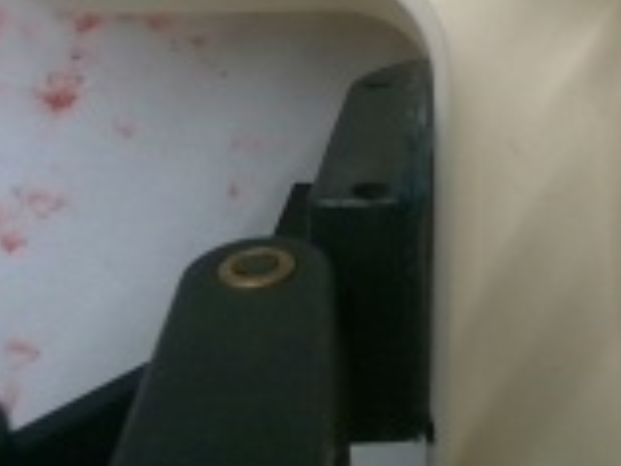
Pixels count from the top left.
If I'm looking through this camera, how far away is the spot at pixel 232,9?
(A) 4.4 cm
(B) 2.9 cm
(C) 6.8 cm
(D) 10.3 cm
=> D
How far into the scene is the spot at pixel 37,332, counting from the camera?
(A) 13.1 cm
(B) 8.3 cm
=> A
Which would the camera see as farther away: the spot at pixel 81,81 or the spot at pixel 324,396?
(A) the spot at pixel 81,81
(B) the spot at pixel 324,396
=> A
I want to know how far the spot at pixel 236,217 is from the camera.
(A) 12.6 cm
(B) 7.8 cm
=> A
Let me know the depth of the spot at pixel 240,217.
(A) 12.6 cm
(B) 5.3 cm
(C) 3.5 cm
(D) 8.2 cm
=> A
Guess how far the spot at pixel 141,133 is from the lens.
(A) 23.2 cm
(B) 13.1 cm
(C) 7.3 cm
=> B
